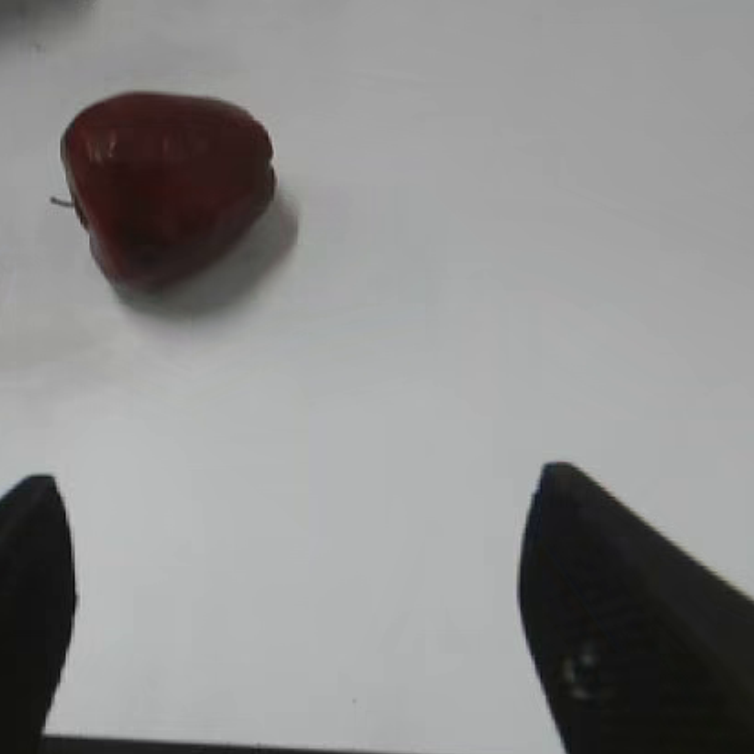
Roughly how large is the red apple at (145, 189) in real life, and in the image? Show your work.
Actual span: about 7.8 cm
Opposite edges: (77, 215), (270, 142)
Apparent span = sqrt((270 - 77)^2 + (215 - 142)^2) = 206 px
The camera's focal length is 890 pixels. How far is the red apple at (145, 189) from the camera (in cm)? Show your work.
Depth = focal length * actual span / apparent span = 890 * 7.8 / 206 = 33.7 cm
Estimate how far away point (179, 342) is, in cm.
36.2
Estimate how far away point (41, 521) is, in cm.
10.5
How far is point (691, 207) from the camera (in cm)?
39.3
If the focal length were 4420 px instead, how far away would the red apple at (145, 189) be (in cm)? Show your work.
Depth = focal length * actual span / apparent span = 4420 * 7.8 / 206 = 167.4 cm
